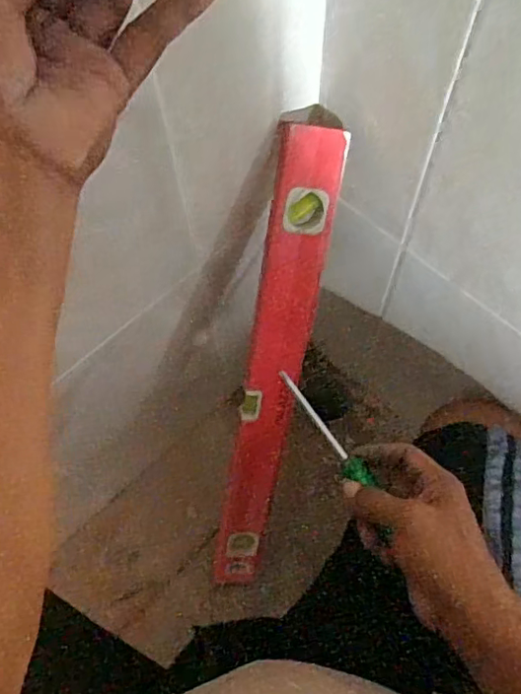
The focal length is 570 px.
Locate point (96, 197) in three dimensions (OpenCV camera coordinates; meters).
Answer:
(-0.135, -0.122, 0.476)

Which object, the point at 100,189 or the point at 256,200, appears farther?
the point at 256,200

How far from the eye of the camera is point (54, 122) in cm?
24.1

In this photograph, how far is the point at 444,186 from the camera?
500 mm

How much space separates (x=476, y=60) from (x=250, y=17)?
0.16 metres

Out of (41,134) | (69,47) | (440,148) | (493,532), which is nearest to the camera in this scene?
(41,134)

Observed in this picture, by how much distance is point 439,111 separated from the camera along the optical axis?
45.7 cm

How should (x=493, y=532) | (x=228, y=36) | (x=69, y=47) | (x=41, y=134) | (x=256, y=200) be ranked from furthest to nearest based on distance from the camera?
(x=256, y=200), (x=493, y=532), (x=228, y=36), (x=69, y=47), (x=41, y=134)

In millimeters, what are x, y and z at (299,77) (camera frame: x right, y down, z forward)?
(34, -234, 515)

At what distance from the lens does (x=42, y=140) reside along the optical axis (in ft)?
0.78

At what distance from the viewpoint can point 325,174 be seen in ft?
1.79

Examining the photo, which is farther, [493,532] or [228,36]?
[493,532]

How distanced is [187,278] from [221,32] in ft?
0.78

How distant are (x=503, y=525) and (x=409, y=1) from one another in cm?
44.2

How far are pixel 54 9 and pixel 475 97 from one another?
11.59 inches

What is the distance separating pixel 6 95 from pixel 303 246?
0.38 m

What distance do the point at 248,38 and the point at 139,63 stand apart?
0.652 feet

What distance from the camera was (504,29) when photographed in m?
0.38

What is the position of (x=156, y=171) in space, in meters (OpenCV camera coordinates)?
(-0.085, -0.144, 0.477)

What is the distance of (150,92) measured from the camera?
1.413ft

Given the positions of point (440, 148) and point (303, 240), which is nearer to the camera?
point (440, 148)

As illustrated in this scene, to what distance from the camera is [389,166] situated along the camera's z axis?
554 millimetres

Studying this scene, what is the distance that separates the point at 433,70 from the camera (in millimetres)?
438
